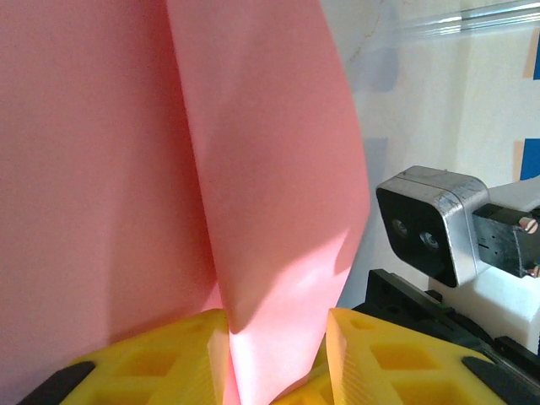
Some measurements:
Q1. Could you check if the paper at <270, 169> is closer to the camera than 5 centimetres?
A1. Nope

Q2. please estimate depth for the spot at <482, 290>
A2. 14 centimetres

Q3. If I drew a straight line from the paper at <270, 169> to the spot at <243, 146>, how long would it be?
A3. 1 centimetre

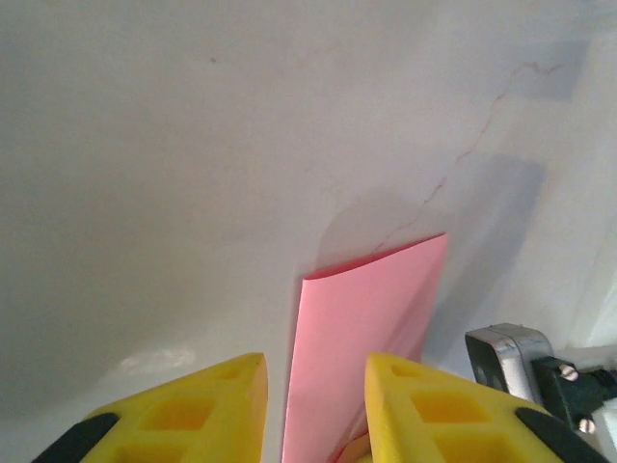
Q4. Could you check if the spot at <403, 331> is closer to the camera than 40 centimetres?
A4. Yep

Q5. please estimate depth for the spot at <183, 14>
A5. 8 centimetres

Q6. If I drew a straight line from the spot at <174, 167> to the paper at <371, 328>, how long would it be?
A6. 11 centimetres

